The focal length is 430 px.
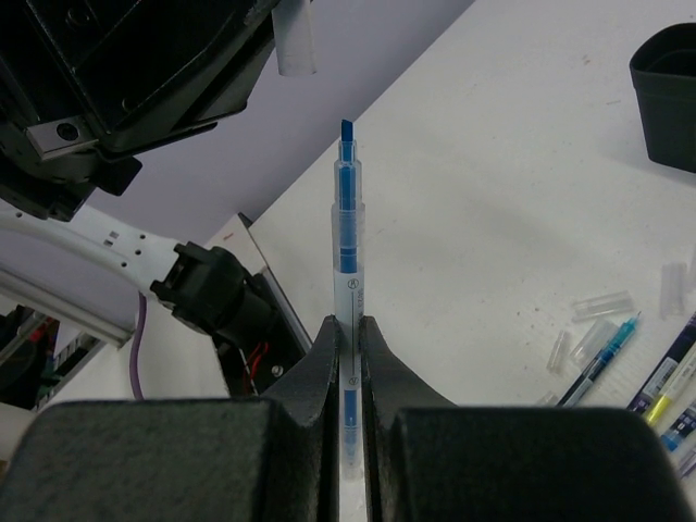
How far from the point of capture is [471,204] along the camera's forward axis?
47.3 cm

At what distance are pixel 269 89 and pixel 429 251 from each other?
1.330 feet

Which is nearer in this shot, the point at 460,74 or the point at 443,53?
the point at 460,74

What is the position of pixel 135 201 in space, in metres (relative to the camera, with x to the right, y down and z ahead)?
(-0.354, -0.105, 0.679)

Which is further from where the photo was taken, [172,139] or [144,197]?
[144,197]

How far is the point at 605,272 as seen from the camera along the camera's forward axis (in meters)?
0.348

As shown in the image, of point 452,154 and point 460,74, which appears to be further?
point 460,74

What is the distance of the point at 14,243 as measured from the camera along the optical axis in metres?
0.633

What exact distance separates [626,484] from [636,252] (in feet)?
1.231

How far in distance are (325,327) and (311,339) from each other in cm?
37.8

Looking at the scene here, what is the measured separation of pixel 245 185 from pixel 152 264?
1.104ft

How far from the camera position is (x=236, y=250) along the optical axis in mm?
703

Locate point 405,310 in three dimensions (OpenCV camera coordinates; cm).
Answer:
(5.0, 4.5, 44.6)

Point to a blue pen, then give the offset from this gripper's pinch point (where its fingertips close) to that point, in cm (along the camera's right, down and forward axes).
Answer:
(346, 250), offset (-0.2, -2.3, -2.1)

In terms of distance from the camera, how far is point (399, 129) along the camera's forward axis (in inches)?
25.02

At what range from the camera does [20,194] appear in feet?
0.792

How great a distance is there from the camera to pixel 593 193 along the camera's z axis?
39.4 cm

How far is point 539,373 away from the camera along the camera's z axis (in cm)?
33.4
